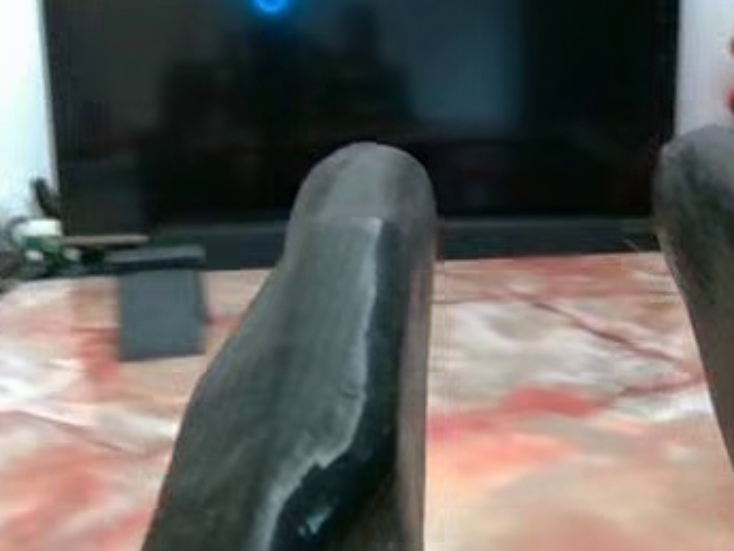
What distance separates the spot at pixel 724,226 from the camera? approximately 77 mm
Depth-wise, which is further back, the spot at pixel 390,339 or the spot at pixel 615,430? the spot at pixel 615,430
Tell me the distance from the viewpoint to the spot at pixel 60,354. approximately 705 mm
